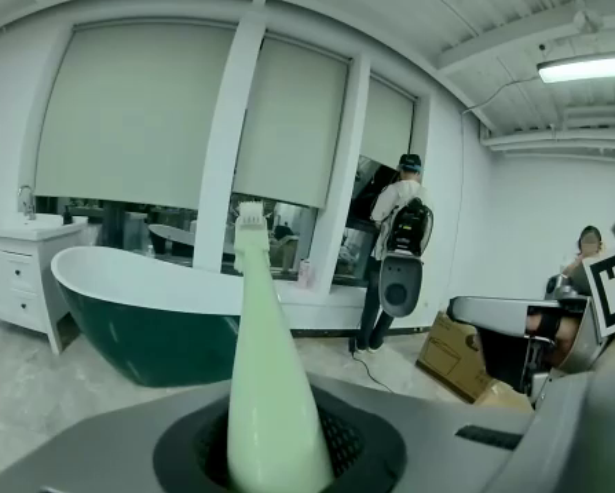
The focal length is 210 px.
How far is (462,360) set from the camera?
4.339 ft

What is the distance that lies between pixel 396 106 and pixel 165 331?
262.2 cm

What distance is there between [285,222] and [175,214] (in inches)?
41.44

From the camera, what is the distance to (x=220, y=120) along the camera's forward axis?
122.2 centimetres

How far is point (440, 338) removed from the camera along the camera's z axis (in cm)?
150.2

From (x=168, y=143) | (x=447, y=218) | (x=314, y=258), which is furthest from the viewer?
(x=447, y=218)

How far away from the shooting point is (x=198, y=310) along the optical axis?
2.592ft

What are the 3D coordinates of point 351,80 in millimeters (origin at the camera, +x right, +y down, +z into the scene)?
(418, -1441, 1590)

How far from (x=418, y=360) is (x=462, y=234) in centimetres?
157.4

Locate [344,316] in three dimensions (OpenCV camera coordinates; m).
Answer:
(0.344, 0.620, 1.815)

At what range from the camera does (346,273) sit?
7.790 ft

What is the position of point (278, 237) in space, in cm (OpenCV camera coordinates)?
(-26.8, -8.6, 193.7)

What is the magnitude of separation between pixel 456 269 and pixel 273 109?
2.60 m

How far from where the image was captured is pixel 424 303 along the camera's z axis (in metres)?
2.23

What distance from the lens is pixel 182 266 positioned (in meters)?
1.24

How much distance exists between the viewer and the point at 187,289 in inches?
49.19

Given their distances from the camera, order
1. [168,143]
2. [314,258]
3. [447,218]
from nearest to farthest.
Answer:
1. [168,143]
2. [314,258]
3. [447,218]

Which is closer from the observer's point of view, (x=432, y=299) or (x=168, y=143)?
(x=168, y=143)

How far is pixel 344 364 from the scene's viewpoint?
4.793ft

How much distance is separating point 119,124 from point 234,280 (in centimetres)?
147.6

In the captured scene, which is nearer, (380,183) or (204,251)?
(204,251)

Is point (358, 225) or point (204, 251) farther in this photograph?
point (358, 225)

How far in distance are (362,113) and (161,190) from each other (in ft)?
5.43
